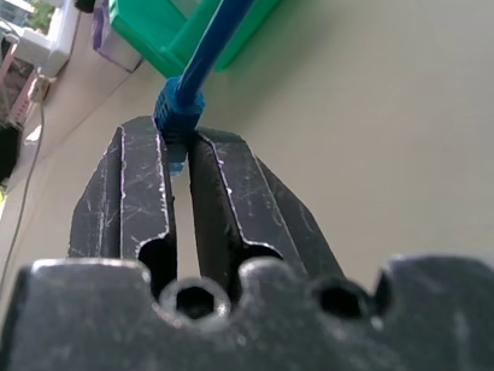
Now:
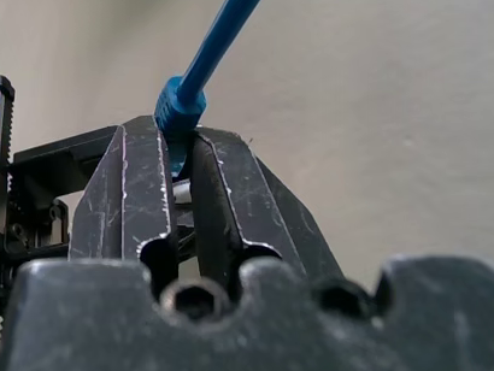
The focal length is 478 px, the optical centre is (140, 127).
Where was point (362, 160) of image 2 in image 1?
hidden
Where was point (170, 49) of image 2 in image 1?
hidden
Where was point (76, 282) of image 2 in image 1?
on the gripper
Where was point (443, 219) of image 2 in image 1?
hidden
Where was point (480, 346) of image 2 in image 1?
on the gripper
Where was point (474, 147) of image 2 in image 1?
hidden
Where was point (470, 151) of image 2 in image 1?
hidden
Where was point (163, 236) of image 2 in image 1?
on the gripper
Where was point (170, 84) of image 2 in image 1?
on the gripper
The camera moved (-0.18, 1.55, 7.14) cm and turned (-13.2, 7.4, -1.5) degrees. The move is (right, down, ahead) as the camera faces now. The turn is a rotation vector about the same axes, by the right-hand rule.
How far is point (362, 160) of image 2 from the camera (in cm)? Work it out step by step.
In image 1: hidden, so can't triangulate
Depth by eye ≈ 13.0 cm
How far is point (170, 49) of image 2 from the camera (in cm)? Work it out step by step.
In image 1: hidden, so can't triangulate
Depth by eye ≈ 21.7 cm
